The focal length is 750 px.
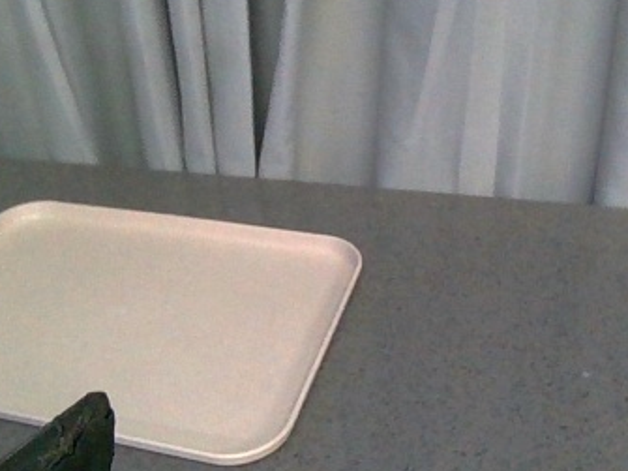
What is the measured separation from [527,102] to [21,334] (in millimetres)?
413

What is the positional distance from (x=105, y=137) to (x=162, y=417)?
0.37 meters

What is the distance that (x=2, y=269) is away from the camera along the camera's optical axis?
58.1 centimetres

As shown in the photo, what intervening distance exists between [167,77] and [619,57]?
37.4 cm

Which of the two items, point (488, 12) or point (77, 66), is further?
point (77, 66)

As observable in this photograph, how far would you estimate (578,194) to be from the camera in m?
0.64

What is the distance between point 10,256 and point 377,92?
0.32 meters

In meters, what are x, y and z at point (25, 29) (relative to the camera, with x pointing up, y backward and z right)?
(0.179, -0.668, -0.250)

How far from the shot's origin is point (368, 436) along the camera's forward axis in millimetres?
416

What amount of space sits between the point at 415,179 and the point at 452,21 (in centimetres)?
14.6

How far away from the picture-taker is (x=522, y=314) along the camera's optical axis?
1.652 feet

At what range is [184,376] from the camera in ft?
1.53

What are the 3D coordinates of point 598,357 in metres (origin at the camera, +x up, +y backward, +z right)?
(-0.077, -0.461, 0.181)

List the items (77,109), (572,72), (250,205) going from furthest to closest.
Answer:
(77,109)
(250,205)
(572,72)

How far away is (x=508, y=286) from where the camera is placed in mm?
533

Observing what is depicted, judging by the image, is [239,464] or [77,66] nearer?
[239,464]

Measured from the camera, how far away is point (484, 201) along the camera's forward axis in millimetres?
645

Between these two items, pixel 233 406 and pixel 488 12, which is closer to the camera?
pixel 233 406

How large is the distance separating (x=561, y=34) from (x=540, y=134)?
0.08 m

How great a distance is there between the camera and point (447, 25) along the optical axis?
552mm

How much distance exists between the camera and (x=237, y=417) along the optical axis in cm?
43.4

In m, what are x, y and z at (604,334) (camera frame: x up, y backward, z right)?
(-0.066, -0.481, 0.192)

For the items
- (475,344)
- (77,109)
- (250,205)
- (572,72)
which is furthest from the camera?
(77,109)
